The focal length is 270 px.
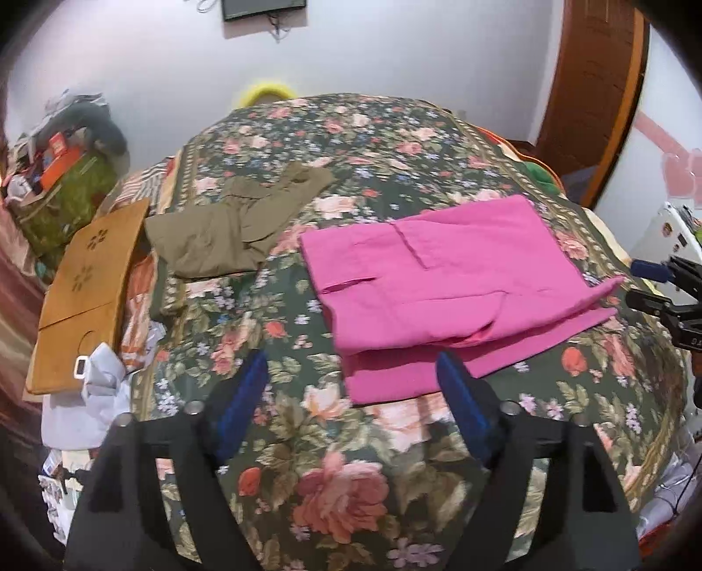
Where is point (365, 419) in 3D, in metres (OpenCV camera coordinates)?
(0.008, 0.083, 0.151)

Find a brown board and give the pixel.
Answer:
[84,290]

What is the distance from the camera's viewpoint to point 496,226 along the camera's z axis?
1.027 ft

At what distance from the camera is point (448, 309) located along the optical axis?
17.5cm

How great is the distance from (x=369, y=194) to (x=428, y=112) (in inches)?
16.77

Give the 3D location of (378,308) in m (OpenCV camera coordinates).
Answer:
(0.018, 0.017, 0.185)

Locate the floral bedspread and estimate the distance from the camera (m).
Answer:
(334, 475), 0.130 m

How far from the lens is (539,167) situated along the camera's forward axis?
0.441 m

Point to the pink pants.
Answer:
(443, 281)

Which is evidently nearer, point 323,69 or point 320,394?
point 320,394

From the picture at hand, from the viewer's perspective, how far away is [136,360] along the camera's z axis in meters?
0.339

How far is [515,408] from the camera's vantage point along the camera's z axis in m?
0.069

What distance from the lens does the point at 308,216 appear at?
0.341m

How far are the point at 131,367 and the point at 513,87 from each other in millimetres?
2537

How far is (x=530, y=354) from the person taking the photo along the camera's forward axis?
156 mm

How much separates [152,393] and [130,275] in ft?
1.106

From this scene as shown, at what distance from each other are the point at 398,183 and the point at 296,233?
0.589ft

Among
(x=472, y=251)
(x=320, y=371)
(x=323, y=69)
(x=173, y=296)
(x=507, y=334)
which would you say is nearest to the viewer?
(x=507, y=334)

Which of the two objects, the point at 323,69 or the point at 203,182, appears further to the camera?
the point at 323,69

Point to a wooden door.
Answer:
(588, 88)

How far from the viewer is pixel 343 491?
0.396 feet
